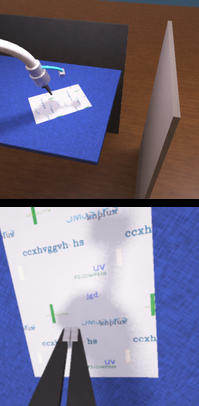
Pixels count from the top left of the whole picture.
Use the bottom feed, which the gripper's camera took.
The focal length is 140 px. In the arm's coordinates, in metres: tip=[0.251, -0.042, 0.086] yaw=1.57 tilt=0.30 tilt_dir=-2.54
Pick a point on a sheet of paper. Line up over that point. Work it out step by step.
Sheet of paper: pixel (85, 268)
Spot straight below the gripper: (82, 311)
Offset right in the image ≈ 0.003 m
Offset up in the image ≈ 0.065 m
Image right, in the arm's axes = (cos(yaw), sin(yaw)) = (cos(1.57), sin(1.57)) = (0.001, 1.000)
Image up, in the arm's axes = (-sin(yaw), cos(yaw)) = (-1.000, 0.001)
Move = offset right * image right + offset up * image up = 0.003 * (0.001, 1.000) + 0.065 * (-1.000, 0.001) = (-0.065, 0.003) m
Goal = tip + move = (0.251, -0.042) + (-0.065, 0.003) = (0.186, -0.039) m
Distance to move = sqrt((-0.065)^2 + 0.003^2) = 0.065 m
Lined up to begin with (within 0.02 m)? 0.065 >= 0.02, so no
